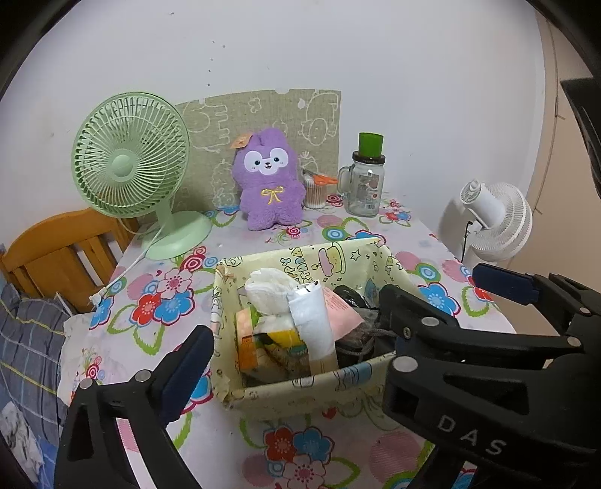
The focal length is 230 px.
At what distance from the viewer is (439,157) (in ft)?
1.921

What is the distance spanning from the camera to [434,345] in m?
0.068

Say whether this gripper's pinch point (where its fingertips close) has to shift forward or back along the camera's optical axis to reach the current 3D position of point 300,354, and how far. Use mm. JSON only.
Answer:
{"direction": "forward", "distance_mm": 61}

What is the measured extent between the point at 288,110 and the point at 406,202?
1.487ft

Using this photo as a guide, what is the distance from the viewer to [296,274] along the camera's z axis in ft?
0.880

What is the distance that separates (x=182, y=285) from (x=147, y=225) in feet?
0.976

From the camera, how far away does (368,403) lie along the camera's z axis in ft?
0.685

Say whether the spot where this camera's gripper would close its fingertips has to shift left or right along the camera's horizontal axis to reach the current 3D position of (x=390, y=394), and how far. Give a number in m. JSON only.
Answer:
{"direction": "right", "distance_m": 0.026}

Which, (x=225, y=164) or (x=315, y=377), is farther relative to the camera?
(x=225, y=164)

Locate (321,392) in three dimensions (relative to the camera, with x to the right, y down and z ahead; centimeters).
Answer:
(1.3, 8.9, 14.1)

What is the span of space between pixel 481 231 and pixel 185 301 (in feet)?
2.735

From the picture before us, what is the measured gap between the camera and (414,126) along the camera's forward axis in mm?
512

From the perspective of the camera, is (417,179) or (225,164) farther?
(417,179)

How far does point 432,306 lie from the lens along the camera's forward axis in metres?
0.085

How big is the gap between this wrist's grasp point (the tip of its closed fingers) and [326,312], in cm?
5.6

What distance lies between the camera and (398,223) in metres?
0.486

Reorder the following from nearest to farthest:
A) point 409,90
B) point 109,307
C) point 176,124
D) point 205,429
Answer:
point 205,429
point 176,124
point 109,307
point 409,90

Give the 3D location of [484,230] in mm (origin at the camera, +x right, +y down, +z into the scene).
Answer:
(597, -106, 582)

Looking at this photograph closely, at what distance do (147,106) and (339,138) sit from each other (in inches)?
17.23

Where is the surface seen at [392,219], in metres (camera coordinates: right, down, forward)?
(0.208, -0.101, 0.502)

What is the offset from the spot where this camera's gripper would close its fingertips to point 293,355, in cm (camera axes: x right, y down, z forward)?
(-0.9, 4.7, 6.3)

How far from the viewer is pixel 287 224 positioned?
18.67 inches

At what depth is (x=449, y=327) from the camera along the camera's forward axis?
0.227 feet

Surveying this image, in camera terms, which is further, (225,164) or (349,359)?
(225,164)

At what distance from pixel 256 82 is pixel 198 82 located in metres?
0.130

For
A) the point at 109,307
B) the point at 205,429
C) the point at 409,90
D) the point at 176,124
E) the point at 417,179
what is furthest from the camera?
the point at 417,179

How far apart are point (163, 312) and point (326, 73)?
582 millimetres
